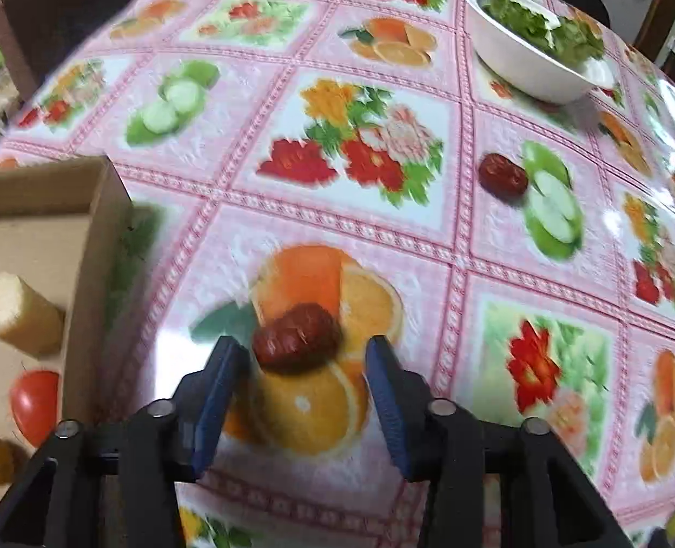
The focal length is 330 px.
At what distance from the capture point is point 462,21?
0.796 ft

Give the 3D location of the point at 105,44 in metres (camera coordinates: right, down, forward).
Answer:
(-0.218, -0.223, 0.206)

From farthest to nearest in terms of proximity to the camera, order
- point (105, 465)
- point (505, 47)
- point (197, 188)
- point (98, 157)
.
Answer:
point (505, 47), point (197, 188), point (98, 157), point (105, 465)

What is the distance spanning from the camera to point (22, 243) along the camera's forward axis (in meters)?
0.12

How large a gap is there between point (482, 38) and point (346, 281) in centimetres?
21.9

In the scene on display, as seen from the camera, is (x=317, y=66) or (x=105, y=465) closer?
(x=105, y=465)

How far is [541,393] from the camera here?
0.418ft

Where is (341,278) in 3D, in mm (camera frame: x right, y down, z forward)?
(1, 2, 142)

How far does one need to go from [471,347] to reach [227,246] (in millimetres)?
116

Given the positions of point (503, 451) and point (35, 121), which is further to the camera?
point (35, 121)

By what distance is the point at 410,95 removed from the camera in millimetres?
192

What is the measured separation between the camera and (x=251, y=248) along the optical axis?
14.4 cm

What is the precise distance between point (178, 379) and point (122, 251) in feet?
0.23

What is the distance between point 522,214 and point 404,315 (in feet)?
0.31

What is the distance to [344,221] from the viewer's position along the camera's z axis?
153mm

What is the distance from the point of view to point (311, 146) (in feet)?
0.55

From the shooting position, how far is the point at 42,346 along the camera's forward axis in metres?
0.10

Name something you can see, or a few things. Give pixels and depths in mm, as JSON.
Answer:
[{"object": "cardboard tray", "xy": [99, 239], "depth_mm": 109}, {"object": "dark red jujube", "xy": [297, 342], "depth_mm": 112}, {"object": "tomato", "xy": [35, 405], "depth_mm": 75}]
